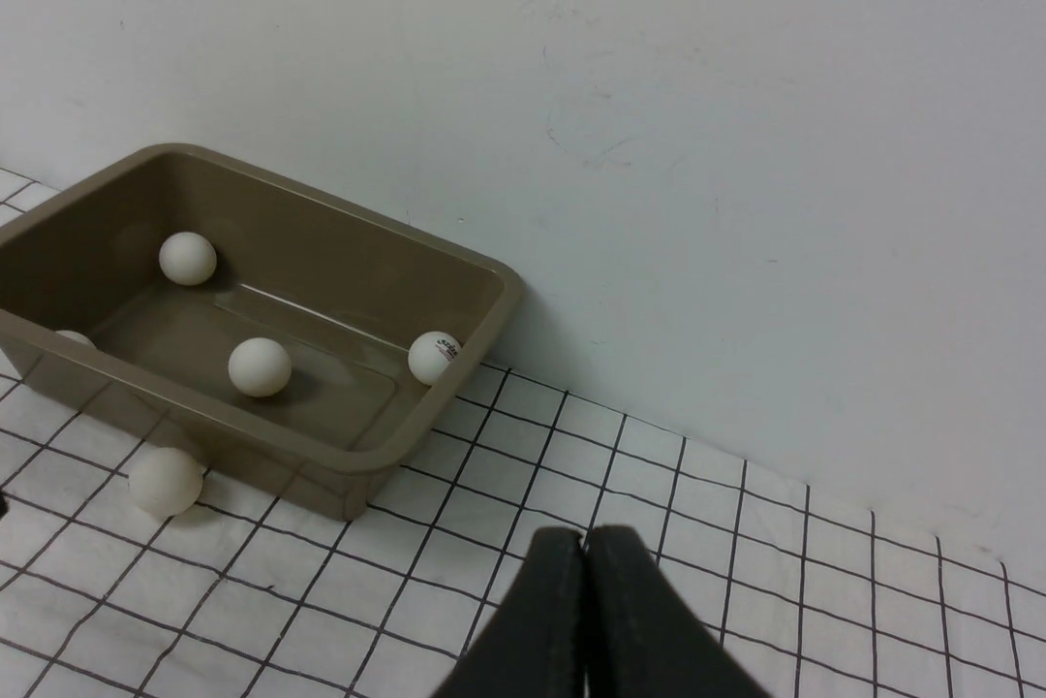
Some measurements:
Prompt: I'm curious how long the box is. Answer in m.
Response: 0.30 m.

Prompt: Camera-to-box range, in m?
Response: 0.48 m.

